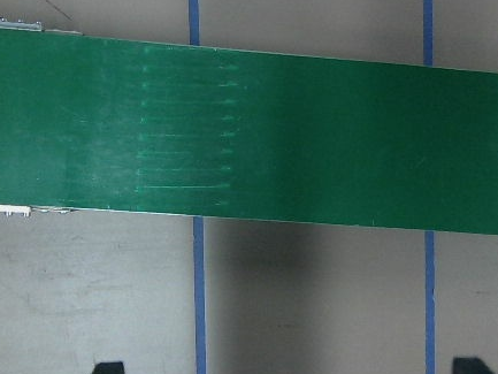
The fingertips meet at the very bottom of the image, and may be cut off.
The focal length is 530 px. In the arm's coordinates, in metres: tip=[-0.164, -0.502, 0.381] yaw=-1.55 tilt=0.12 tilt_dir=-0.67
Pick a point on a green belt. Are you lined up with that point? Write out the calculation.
Green belt: at (74, 121)
Going straight down, the gripper lands at: (226, 232)
Gap right in the image ≈ -0.133 m
Gap up in the image ≈ 0.107 m
Image right, in the arm's axes = (cos(yaw), sin(yaw)) = (cos(-1.55), sin(-1.55)) = (0.021, -1.000)
Image up, in the arm's axes = (-sin(yaw), cos(yaw)) = (1.000, 0.021)
Move = gap right · image right + gap up · image up = -0.133 · (0.021, -1.000) + 0.107 · (1.000, 0.021) = (0.104, 0.135) m
Goal = tip + move = (-0.164, -0.502) + (0.104, 0.135) = (-0.060, -0.367) m
Length of the move = √(0.104² + 0.135²) = 0.170 m
Lined up (within 0.02 m)? 0.170 ≥ 0.02, so no
